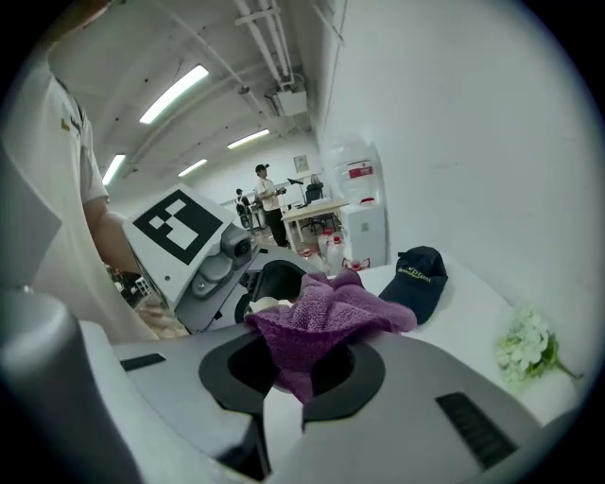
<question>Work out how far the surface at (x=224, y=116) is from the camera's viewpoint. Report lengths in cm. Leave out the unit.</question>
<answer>236.5</answer>
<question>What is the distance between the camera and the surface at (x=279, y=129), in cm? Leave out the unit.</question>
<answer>329.4</answer>
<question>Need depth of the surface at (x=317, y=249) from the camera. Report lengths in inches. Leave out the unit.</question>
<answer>97.3</answer>
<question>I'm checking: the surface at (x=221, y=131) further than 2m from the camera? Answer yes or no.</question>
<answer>Yes</answer>
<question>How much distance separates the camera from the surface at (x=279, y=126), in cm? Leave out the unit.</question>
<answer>319.6</answer>
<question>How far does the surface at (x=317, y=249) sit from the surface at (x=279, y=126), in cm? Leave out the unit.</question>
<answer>341.4</answer>
